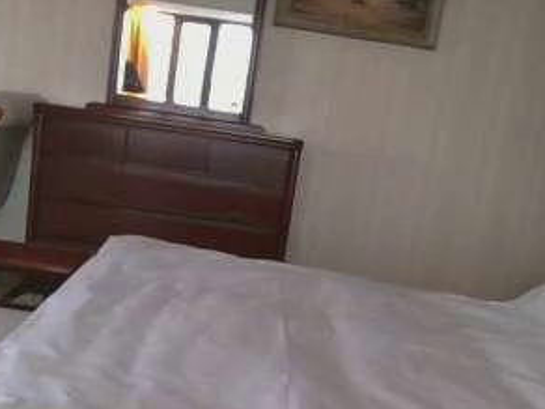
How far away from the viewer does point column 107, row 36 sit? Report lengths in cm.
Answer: approx. 362.6 cm
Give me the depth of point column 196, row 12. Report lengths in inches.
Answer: approx. 142.2 in
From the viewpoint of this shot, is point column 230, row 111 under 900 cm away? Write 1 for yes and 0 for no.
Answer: 1
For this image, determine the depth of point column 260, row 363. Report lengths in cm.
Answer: approx. 103.9 cm
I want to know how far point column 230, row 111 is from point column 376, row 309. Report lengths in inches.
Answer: approx. 91.8 in
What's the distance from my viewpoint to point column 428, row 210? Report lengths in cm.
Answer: approx. 382.9 cm
